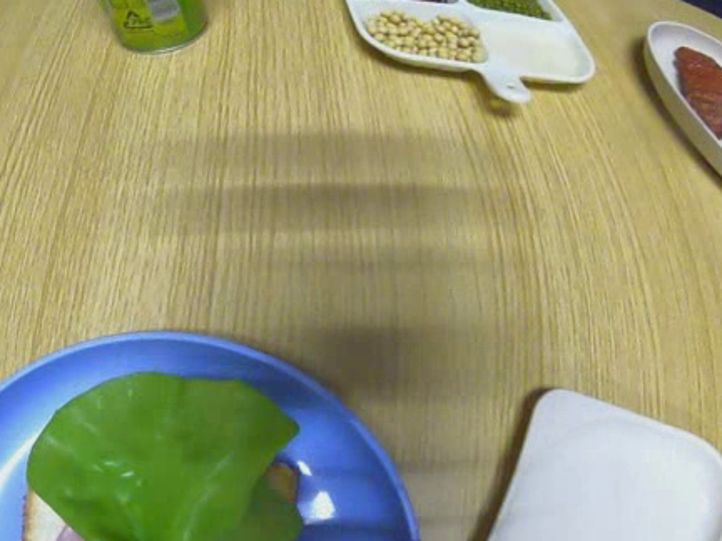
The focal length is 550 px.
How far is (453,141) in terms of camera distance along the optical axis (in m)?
0.294

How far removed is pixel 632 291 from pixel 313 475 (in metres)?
0.193

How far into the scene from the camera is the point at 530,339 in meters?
0.249

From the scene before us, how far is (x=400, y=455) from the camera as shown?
8.67 inches

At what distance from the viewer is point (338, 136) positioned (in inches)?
11.39

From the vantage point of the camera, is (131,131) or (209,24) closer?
(131,131)

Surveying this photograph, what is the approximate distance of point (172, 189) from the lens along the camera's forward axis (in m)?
0.267

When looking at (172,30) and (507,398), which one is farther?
(172,30)

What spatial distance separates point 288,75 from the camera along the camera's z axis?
1.011 ft

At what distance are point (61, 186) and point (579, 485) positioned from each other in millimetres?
313

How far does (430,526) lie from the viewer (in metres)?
0.208

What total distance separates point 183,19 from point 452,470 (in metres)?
0.317

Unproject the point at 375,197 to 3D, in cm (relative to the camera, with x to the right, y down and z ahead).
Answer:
(0.8, -4.1, 27.4)

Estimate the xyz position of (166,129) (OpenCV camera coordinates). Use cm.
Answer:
(-10.2, -9.4, 28.5)

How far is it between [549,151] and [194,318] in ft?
0.727

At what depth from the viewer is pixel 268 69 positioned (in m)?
0.310

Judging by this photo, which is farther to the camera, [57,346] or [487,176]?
[487,176]

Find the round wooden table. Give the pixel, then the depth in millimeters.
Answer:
(288, 211), 266 millimeters

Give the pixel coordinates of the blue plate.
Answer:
(363, 530)
